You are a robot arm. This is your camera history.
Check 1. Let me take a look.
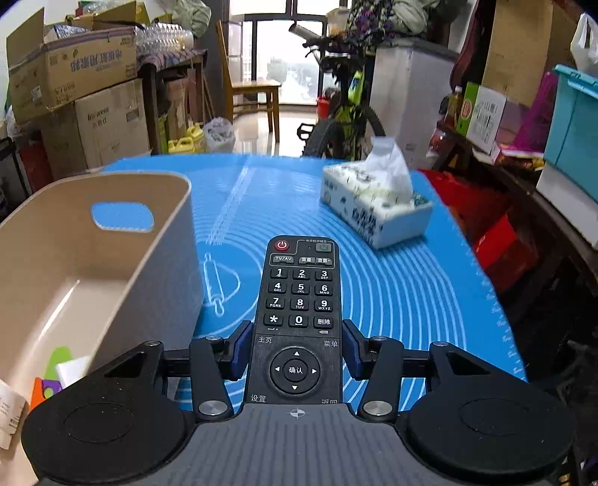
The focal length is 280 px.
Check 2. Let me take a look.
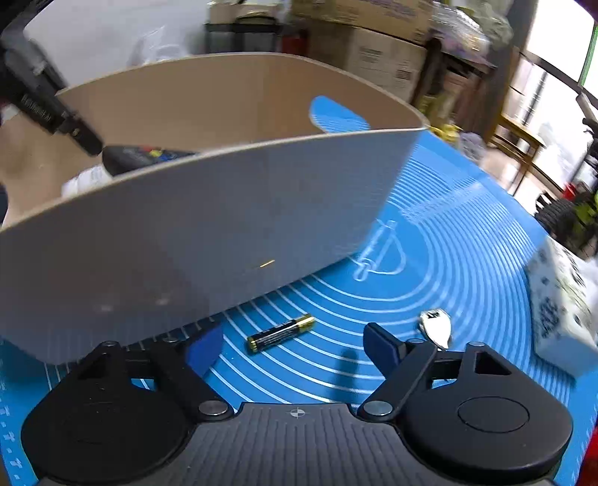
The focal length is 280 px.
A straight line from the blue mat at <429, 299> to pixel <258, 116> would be 0.250 m long.
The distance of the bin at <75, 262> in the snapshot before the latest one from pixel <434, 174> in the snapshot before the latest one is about 1.125 m.
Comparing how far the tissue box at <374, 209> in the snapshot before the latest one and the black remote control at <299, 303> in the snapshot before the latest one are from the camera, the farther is the tissue box.
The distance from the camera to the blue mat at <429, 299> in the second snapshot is 0.208 m.
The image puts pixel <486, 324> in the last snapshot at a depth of 0.199 m.
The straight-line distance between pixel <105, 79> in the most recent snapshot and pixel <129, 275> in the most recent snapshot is 0.205 m.
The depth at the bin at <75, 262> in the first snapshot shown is 0.245 m.
